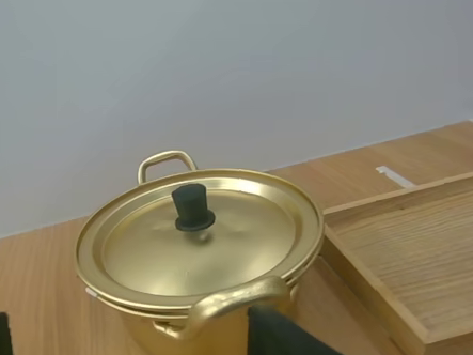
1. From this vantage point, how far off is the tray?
32.2 cm.
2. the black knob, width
2.1 cm.
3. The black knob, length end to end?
3.1 cm.
